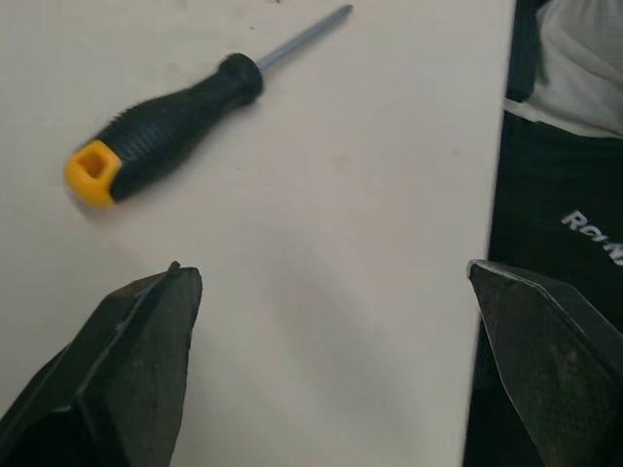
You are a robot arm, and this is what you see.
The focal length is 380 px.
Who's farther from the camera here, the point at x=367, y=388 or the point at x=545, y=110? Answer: Probably the point at x=545, y=110.
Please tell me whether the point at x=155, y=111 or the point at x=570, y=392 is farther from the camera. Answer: The point at x=155, y=111, it's more distant.
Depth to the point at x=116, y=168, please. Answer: 0.135 m from the camera.
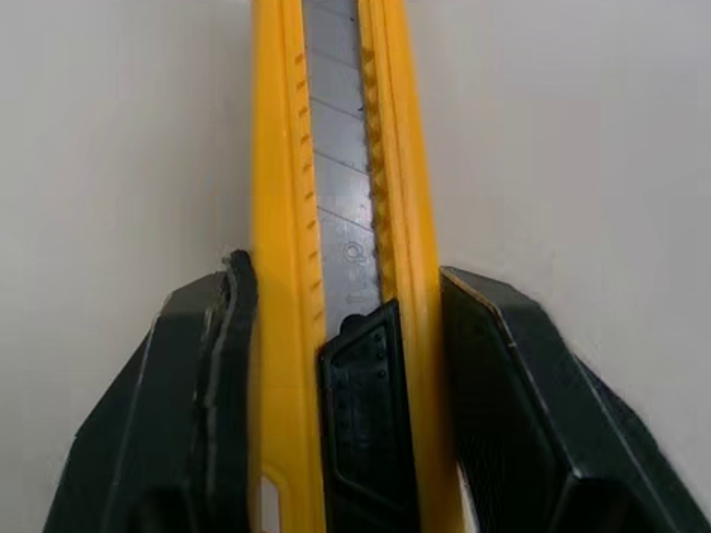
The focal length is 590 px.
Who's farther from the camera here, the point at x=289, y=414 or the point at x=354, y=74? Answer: Probably the point at x=354, y=74.
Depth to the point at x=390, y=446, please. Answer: 0.082 m from the camera.
